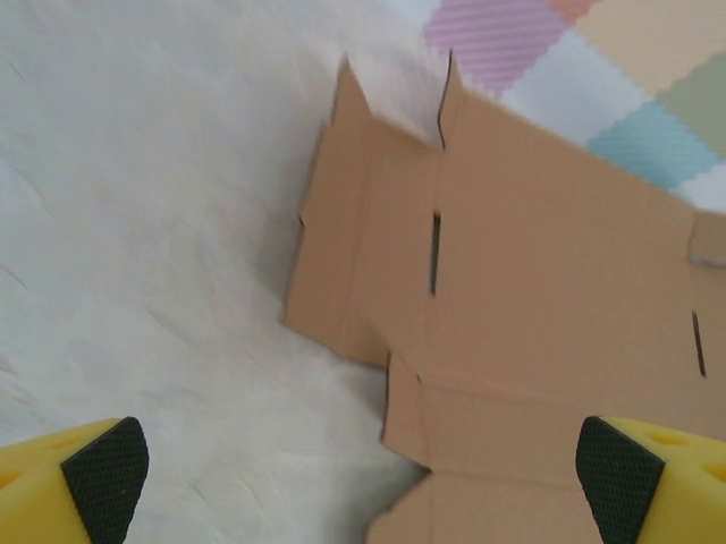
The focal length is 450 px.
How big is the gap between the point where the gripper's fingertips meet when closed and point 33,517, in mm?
56

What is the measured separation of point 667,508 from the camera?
6.7cm

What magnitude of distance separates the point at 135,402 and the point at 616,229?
0.402 metres

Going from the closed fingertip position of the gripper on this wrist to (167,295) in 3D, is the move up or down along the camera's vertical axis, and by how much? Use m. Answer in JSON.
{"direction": "up", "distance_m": 0.025}

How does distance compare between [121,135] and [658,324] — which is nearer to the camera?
[121,135]

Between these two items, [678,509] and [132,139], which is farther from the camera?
[132,139]

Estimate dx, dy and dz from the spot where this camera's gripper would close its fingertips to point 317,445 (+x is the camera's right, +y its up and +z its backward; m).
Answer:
(-0.020, -0.049, -0.124)

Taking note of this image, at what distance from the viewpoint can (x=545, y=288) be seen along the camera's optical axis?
32.9cm

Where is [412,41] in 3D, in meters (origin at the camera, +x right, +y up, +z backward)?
(0.046, 0.190, -0.361)

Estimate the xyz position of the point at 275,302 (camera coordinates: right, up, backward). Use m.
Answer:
(-0.043, -0.015, -0.233)

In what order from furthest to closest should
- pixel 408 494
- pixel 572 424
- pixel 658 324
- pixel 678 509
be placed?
pixel 658 324 > pixel 572 424 > pixel 408 494 > pixel 678 509

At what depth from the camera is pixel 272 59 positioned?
0.289m

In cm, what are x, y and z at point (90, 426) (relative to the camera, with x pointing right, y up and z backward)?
(-5.1, -2.9, -8.4)

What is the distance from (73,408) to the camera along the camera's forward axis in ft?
0.586

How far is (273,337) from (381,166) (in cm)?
14.0

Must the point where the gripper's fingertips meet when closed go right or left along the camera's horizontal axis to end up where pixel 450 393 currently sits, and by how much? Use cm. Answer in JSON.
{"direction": "right", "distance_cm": 5.5}

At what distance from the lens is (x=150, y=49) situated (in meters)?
0.252

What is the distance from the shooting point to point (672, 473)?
6.6cm

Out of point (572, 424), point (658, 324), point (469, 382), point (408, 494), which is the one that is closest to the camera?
point (408, 494)

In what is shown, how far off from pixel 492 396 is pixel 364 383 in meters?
0.089

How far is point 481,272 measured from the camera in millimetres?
306

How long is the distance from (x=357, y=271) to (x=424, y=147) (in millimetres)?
120

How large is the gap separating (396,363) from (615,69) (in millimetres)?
284

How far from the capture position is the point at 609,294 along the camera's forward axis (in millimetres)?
362

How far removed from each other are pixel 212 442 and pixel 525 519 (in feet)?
0.605

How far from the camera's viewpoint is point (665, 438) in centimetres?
7.6

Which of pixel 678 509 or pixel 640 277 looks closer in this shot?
pixel 678 509
